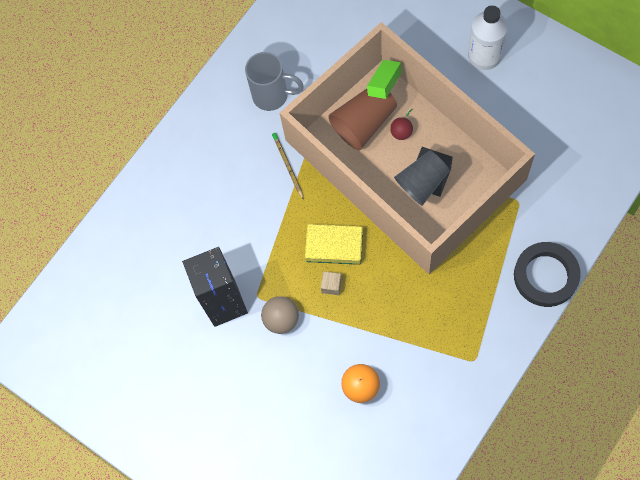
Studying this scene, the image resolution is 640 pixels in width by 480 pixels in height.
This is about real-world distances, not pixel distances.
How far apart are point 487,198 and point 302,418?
50.0 centimetres

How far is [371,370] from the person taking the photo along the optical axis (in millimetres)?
1812

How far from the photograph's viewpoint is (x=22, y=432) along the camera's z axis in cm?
249.6

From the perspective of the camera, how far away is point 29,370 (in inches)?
74.91

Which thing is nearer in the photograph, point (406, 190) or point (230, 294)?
point (230, 294)

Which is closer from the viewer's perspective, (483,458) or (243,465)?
(243,465)

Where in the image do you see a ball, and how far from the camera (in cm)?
(401, 128), 196.5 cm

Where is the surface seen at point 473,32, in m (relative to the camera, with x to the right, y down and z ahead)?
(0.283, -0.383, 1.951)

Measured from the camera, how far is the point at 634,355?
246.5cm

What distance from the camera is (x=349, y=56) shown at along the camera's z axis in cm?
193.5

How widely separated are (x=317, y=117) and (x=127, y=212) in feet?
1.323

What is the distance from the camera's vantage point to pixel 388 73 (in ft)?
6.377

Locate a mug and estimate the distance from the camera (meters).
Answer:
[265,73], 2.039 meters

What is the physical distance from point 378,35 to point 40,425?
1.246 metres

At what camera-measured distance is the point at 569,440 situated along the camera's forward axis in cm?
241.0

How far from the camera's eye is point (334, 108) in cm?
203.2

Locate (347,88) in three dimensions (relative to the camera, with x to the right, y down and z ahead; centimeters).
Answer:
(5.3, -29.1, 203.1)

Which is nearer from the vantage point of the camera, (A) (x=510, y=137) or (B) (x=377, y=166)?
(A) (x=510, y=137)

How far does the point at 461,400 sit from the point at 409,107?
569 millimetres
